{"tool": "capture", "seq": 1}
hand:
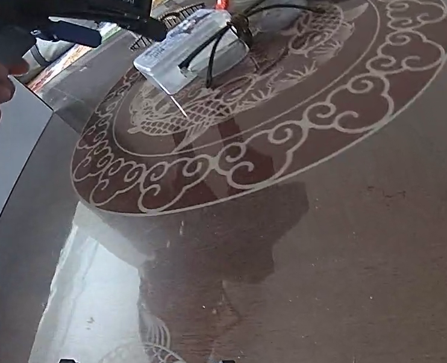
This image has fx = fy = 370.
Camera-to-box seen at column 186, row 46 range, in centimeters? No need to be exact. Around 30 cm
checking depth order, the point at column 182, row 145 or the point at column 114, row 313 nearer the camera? The point at column 114, row 313
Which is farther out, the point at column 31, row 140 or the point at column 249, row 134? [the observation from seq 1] The point at column 31, row 140
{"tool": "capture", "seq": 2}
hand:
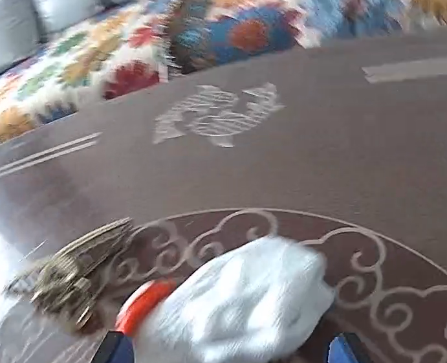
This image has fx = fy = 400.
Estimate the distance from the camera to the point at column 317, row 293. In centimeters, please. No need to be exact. Around 15 cm
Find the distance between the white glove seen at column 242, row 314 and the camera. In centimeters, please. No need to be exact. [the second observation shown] Around 15 cm
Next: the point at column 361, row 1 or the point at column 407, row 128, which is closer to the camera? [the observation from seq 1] The point at column 407, row 128
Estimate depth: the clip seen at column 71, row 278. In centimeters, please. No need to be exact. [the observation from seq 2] Around 22 cm
